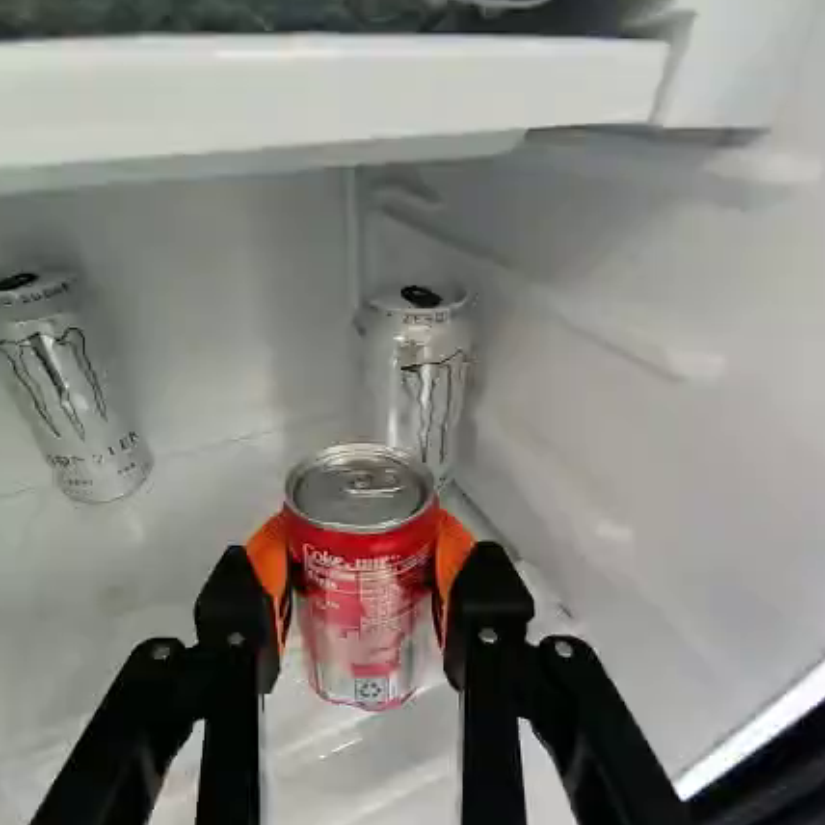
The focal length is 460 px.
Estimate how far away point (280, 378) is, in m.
0.40
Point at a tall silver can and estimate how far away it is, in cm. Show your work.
Location: (37, 334)
Edges: (16, 400), (101, 365)
Size in the image = √((101 − 16)² + (400 − 365)²) = 92 px
True size ≈ 5.4 cm
Distance from the camera = focal length × true size / size in the image = 460 × 5.4 / 92 = 27.0 cm
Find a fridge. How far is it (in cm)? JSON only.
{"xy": [679, 172], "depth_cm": 15.1}
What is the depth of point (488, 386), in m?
0.27
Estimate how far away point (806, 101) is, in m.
0.12
